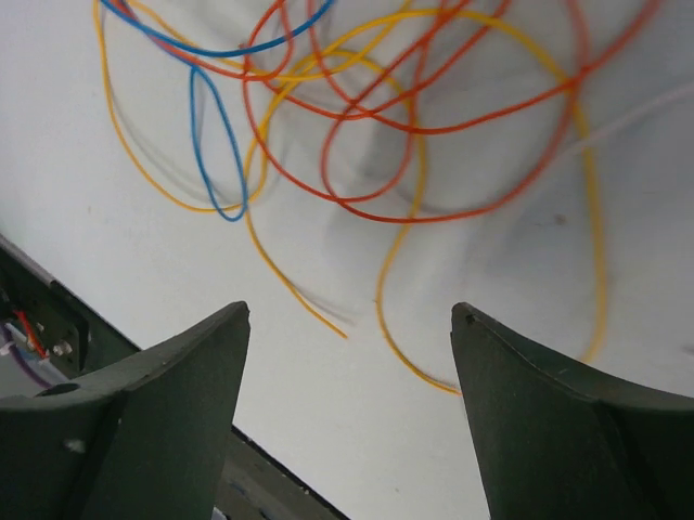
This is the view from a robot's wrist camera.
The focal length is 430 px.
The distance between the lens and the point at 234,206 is 20 cm.
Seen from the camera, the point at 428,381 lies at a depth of 20 cm.
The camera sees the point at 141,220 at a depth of 24 cm.
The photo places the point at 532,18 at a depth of 12 cm.
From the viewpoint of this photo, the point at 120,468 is 7 cm away.
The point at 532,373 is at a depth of 8 cm.
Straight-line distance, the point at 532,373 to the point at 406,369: 12 cm.
